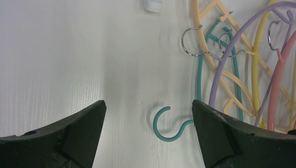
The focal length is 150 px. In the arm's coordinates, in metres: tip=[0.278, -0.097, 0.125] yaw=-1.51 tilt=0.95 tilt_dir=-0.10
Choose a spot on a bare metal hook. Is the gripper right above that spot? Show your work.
Bare metal hook: pixel (182, 39)
Going straight down, the gripper lands at: (135, 98)
Gap right in the image ≈ 0.087 m
Gap up in the image ≈ 0.106 m
Image right, in the arm's axes = (cos(yaw), sin(yaw)) = (cos(-1.51), sin(-1.51)) = (0.061, -0.998)
Image up, in the arm's axes = (-sin(yaw), cos(yaw)) = (0.998, 0.061)
Move = gap right × image right + gap up × image up = 0.087 × (0.061, -0.998) + 0.106 × (0.998, 0.061) = (0.111, -0.080) m
Goal = tip + move = (0.278, -0.097) + (0.111, -0.080) = (0.389, -0.177) m
Distance to move = √(0.111² + (-0.080)²) = 0.137 m
Lined up (within 0.02 m)? 0.137 ≥ 0.02, so no
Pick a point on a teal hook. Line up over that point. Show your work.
Teal hook: pixel (156, 123)
Going straight down, the gripper lands at: (135, 98)
Gap right in the image ≈ 0.032 m
Gap up in the image ≈ -0.040 m
Image right, in the arm's axes = (cos(yaw), sin(yaw)) = (cos(-1.51), sin(-1.51)) = (0.061, -0.998)
Image up, in the arm's axes = (-sin(yaw), cos(yaw)) = (0.998, 0.061)
Move = gap right × image right + gap up × image up = 0.032 × (0.061, -0.998) + (-0.040) × (0.998, 0.061) = (-0.038, -0.034) m
Goal = tip + move = (0.278, -0.097) + (-0.038, -0.034) = (0.240, -0.131) m
Distance to move = √((-0.038)² + (-0.034)²) = 0.051 m
Lined up to begin with (within 0.02 m)? 0.051 ≥ 0.02, so no
